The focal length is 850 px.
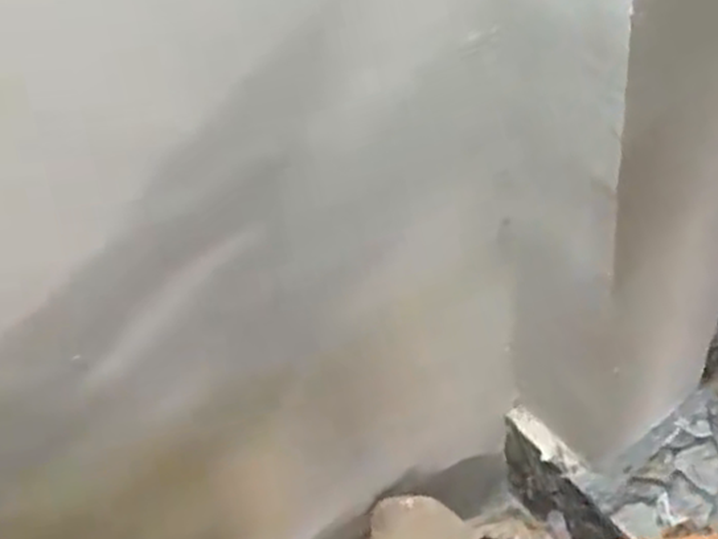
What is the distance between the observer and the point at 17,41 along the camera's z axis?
15.00 inches

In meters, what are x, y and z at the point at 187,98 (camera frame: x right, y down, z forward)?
(-0.096, -0.096, 0.482)

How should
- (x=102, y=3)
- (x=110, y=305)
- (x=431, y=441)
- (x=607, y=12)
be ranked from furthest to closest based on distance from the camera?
(x=431, y=441)
(x=110, y=305)
(x=607, y=12)
(x=102, y=3)

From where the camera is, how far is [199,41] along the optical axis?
17.90 inches

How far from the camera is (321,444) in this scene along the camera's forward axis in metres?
0.84

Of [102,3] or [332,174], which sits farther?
[332,174]

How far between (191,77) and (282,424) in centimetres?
39.7

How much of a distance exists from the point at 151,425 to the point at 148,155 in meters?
0.23

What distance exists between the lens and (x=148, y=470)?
668 millimetres

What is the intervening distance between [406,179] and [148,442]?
27.4 centimetres

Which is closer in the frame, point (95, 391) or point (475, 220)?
point (95, 391)

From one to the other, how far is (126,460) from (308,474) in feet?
0.88

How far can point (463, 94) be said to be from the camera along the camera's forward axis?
62.8 centimetres

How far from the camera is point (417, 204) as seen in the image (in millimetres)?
673

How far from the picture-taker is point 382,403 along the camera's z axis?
847 mm

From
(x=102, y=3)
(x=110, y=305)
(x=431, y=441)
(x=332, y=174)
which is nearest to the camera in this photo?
(x=102, y=3)

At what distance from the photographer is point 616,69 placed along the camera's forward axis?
0.50 meters

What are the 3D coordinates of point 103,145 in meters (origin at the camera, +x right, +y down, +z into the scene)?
(-0.138, -0.068, 0.471)

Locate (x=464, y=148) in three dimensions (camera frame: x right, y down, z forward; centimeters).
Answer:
(8.4, -9.5, 66.0)

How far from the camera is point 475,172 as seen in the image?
677 millimetres

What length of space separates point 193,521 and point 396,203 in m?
0.33

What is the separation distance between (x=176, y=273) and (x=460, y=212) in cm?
24.3
